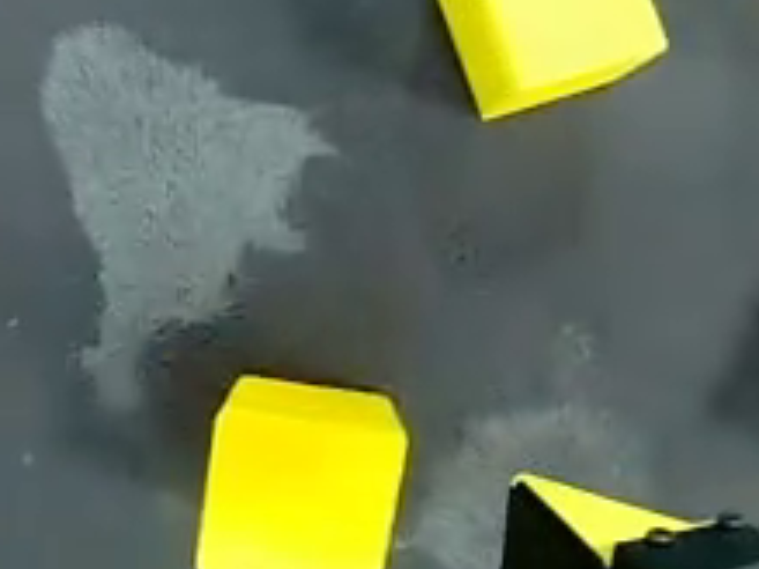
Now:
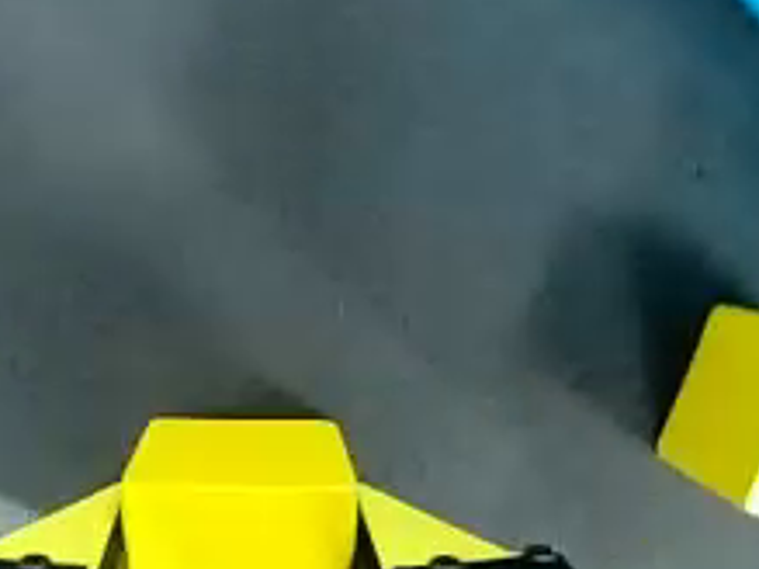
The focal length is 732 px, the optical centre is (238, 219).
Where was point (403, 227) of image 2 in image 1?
out of view
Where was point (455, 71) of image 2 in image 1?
out of view
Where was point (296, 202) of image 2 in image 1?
out of view
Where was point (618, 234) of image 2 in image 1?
out of view
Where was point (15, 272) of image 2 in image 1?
out of view
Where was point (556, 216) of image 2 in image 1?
out of view
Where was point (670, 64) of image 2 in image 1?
out of view
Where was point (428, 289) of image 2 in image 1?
out of view
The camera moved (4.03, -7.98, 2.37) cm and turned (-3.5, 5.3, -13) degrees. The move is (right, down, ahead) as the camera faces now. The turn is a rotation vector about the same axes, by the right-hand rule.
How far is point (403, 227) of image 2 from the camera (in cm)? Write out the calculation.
Same point in image 1: out of view, so can't triangulate
Depth ≈ 11.5 cm
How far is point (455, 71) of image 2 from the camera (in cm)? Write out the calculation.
Same point in image 1: out of view, so can't triangulate
Depth ≈ 11.5 cm
